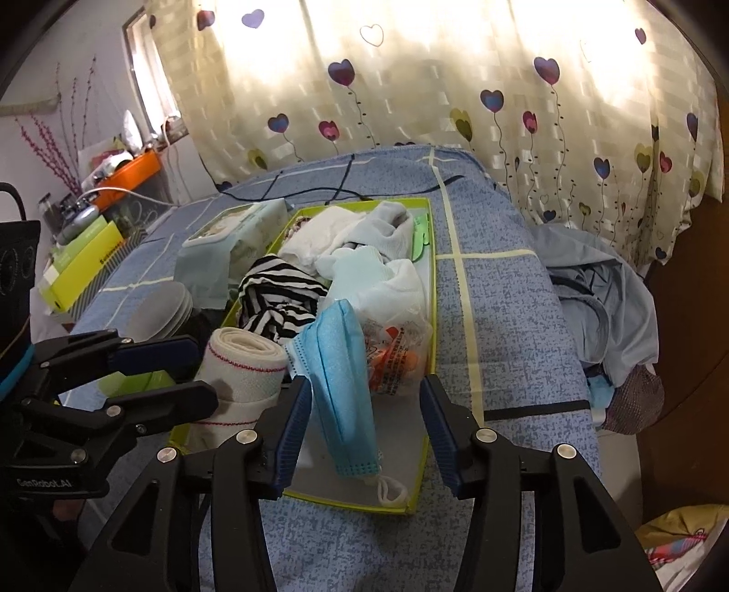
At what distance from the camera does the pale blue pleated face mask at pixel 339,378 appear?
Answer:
about 4.9 in
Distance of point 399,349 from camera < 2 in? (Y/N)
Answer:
N
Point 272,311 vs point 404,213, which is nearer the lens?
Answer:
point 272,311
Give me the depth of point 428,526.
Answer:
about 4.3 in
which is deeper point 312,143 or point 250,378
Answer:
point 312,143
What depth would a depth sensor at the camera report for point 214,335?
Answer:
about 5.0 in
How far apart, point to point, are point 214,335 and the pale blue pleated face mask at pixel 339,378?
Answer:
about 2.6 in
